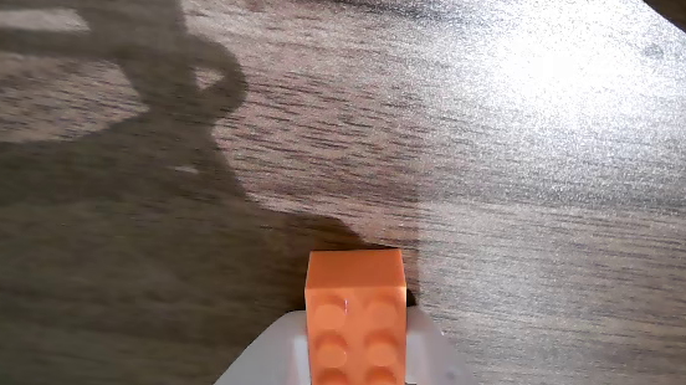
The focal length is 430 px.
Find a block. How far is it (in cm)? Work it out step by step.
Location: (356, 288)
Opposite edges: (308, 342), (405, 342)
Size in pixels = 405 − 308 = 97 px
True size ≈ 2.0 cm
Depth = focal length × true size / size in pixels = 430 × 2.0 / 97 = 8.9 cm
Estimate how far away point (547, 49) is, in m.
0.082
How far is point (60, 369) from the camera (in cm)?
10.4
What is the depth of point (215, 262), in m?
0.096
